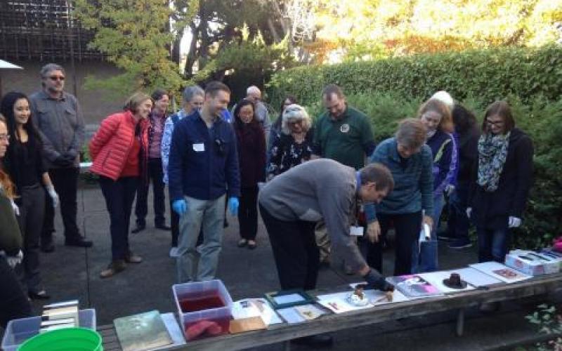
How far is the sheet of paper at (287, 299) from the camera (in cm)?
318.6
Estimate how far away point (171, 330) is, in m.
2.832
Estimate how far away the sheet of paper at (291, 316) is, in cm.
295.9
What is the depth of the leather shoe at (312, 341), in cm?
337.5
